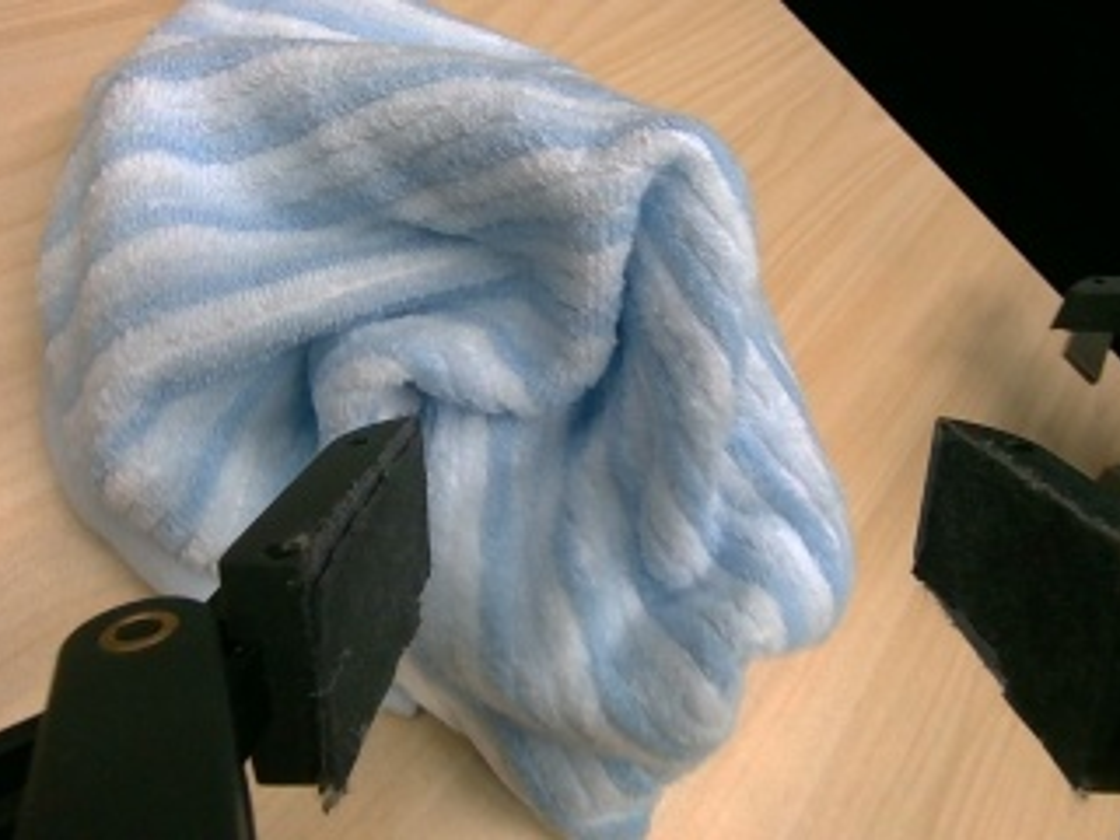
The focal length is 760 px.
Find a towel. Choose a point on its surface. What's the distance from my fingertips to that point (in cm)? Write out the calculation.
Where the fingertips would meet: pixel (673, 470), depth: about 11.4 cm
Towel: pixel (446, 334), depth: about 16.0 cm
Ahead = object depth - fingertip depth = 16.0 - 11.4 = 4.6 cm
Right of the fingertips: about -4.4 cm
Down from the fingertips: about -2.6 cm
Distance = sqrt(ahead^2 + right^2 + down^2) = sqrt(4.6^2 + (-4.4)^2 + (-2.6)^2) = 6.9 cm
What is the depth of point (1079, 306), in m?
0.290
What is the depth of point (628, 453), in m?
0.155
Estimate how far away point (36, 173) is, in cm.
18.9
